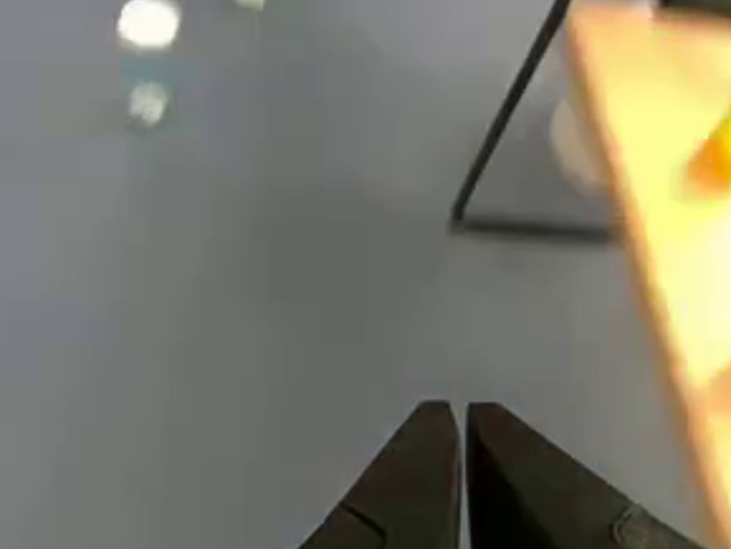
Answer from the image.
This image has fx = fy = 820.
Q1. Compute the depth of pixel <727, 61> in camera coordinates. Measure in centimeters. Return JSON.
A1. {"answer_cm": 33.5}

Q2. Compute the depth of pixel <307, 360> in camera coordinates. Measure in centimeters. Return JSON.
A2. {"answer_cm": 38.1}

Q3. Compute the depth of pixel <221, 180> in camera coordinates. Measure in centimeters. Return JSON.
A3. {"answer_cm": 43.2}

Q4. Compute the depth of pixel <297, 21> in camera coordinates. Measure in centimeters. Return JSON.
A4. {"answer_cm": 52.1}

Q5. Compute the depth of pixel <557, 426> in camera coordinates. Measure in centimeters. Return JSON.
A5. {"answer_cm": 38.9}

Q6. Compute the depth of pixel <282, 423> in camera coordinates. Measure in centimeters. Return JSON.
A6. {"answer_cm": 35.9}

